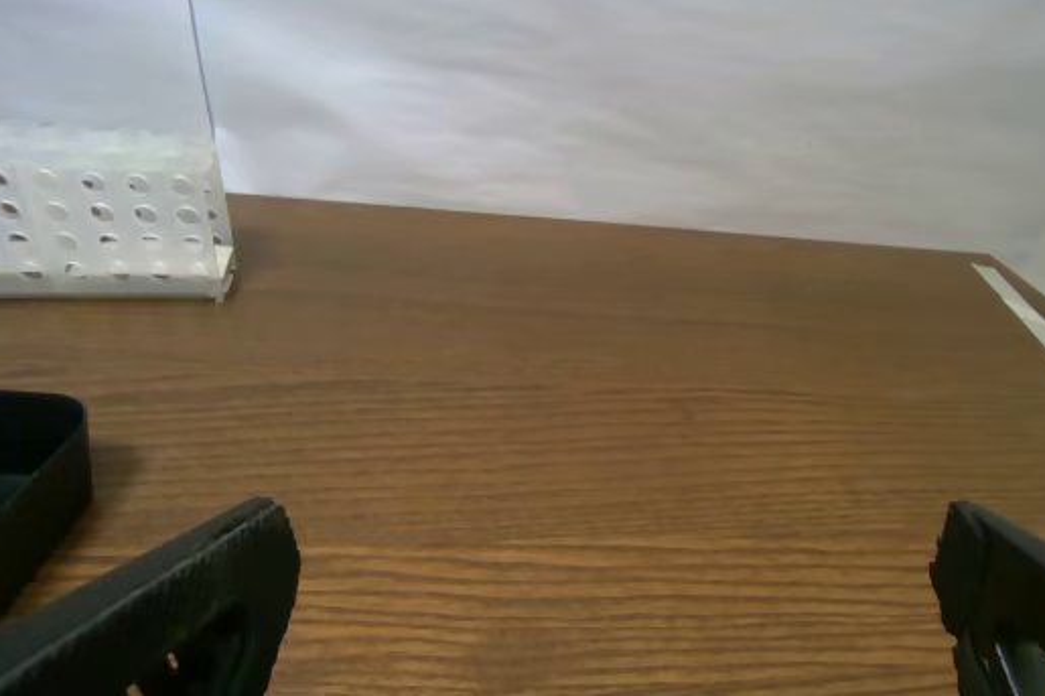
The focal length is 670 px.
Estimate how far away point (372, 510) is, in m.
0.314
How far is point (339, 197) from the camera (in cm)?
59.0
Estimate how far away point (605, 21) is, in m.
0.547
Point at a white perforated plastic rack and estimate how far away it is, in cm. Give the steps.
Pixel: (96, 201)
Opposite edges: (100, 294), (101, 131)
Apparent span = √((101 − 100)² + (294 − 131)²) = 163 px
Real span ≈ 9.9 cm
Depth = focal length × real span / apparent span = 670 × 9.9 / 163 = 40.7 cm
